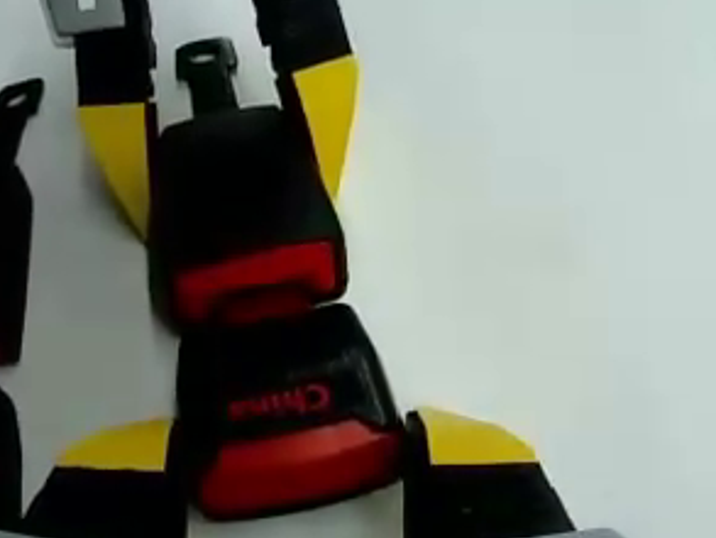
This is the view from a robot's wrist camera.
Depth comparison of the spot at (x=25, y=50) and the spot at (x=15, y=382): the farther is the spot at (x=25, y=50).
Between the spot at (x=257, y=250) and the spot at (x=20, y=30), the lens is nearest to the spot at (x=257, y=250).
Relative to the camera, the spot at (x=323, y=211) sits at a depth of 0.138 metres.
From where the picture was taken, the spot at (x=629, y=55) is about 0.244 metres away.
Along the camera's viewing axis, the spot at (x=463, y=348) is 0.148 metres out.
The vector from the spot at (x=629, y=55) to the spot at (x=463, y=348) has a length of 0.208 metres.
